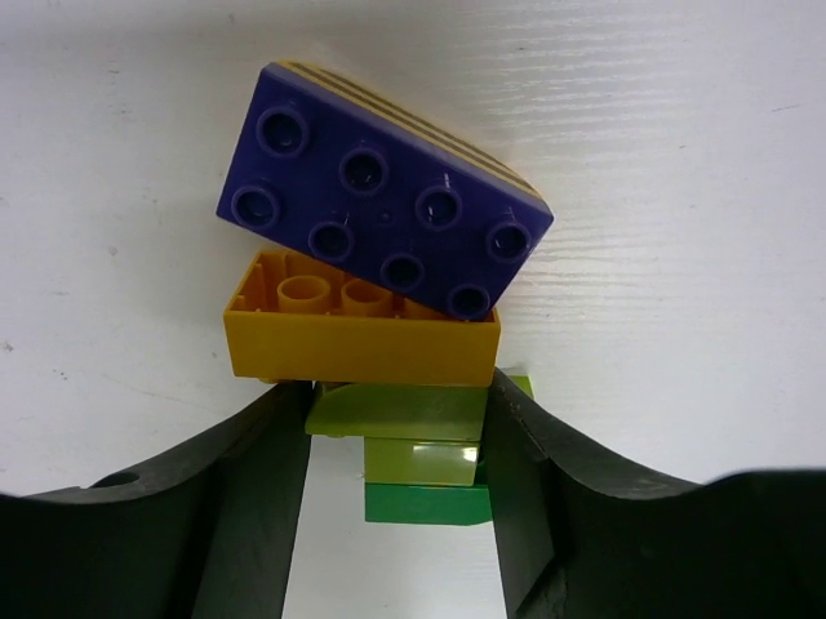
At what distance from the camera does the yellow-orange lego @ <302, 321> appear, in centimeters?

Roughly 11.4 centimeters.

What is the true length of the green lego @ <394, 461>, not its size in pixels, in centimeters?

Roughly 3.1 centimeters.

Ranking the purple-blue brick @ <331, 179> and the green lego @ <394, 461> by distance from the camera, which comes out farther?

The green lego.

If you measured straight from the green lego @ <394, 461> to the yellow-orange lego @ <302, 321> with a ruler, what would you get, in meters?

Roughly 0.054 meters.

